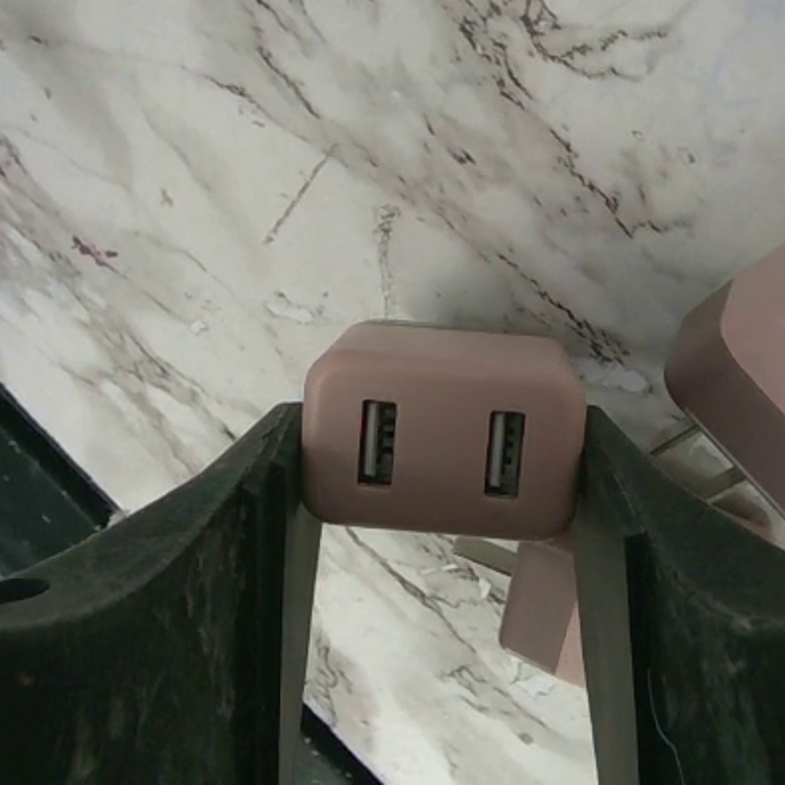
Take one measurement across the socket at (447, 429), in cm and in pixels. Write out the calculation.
Real size ≈ 4.1 cm
Endpoints: (304, 418), (583, 441)
Size in pixels = √((583 − 304)² + (441 − 418)²) = 280 px
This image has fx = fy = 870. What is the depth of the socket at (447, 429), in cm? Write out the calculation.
Depth = focal length × real size / size in pixels = 870 × 4.1 / 280 = 12.7 cm
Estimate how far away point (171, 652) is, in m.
0.073
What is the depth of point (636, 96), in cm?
14.2
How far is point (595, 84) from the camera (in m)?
0.143
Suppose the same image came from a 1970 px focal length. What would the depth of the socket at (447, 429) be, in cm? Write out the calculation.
Depth = focal length × real size / size in pixels = 1970 × 4.1 / 280 = 28.8 cm
